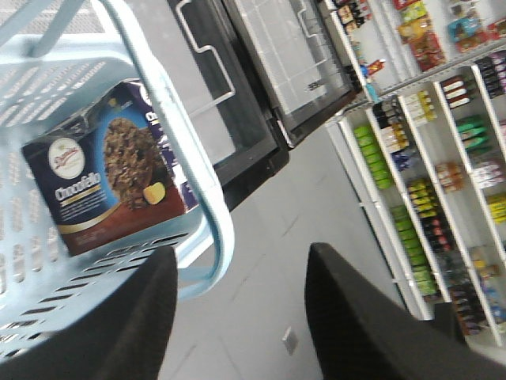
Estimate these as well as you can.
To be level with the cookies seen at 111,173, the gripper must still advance 22.5 centimeters.
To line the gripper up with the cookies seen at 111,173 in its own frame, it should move 11.4 centimeters left and 5.7 centimeters down.
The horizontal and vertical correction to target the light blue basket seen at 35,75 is 15.2 centimeters left and 3.1 centimeters up.
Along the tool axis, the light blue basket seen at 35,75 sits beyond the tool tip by 20.1 centimeters.
